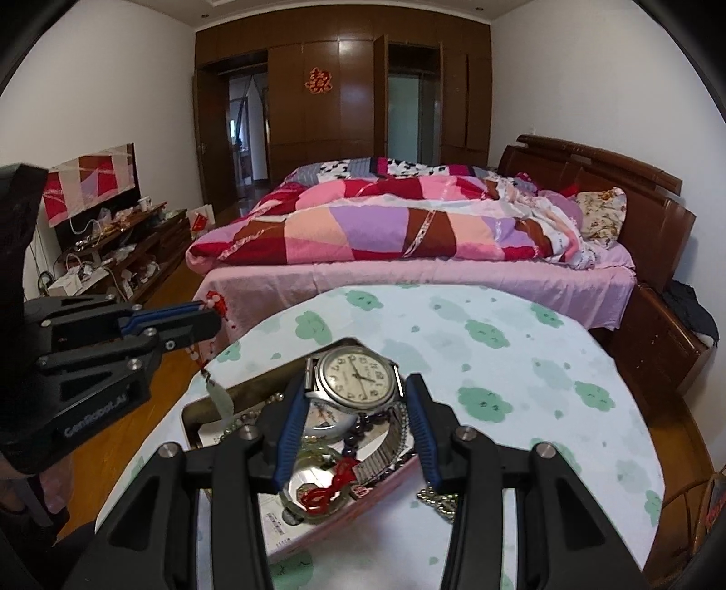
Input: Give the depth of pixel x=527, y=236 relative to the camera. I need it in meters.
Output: 0.938 meters
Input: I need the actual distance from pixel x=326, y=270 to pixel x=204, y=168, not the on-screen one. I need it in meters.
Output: 3.039 meters
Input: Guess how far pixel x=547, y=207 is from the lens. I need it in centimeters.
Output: 104.2 centimeters
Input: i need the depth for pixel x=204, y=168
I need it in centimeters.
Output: 272.9 centimeters
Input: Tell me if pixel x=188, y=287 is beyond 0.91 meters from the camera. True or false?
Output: true
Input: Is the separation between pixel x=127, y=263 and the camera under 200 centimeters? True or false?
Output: true
